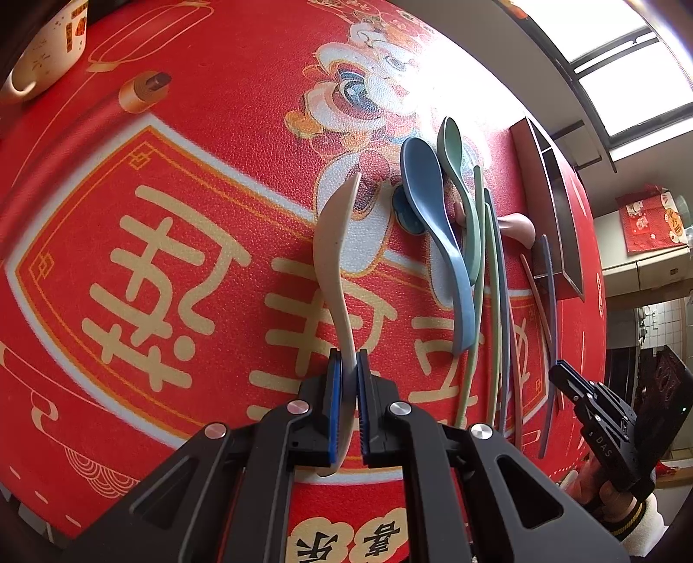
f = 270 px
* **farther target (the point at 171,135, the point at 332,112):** the point at 332,112
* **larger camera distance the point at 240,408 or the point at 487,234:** the point at 487,234
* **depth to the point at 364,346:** 0.138 m
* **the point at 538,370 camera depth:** 0.219 m
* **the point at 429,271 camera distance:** 0.166 m
